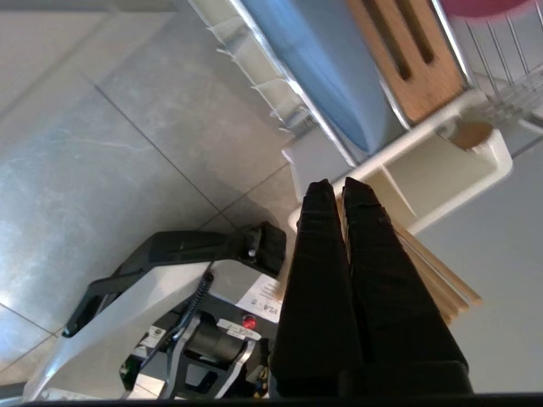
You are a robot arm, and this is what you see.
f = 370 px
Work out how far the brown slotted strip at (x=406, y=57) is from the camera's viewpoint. Approx. 24.0 centimeters.
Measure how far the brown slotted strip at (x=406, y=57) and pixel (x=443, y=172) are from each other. Approx. 10.2 centimeters.
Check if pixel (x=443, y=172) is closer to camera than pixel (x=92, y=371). Yes.
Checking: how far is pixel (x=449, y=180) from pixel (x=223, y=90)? Approx. 55.5 centimeters.
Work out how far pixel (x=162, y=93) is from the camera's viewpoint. Approx. 75.1 centimeters.
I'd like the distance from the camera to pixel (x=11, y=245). Approx. 94.5 centimeters.
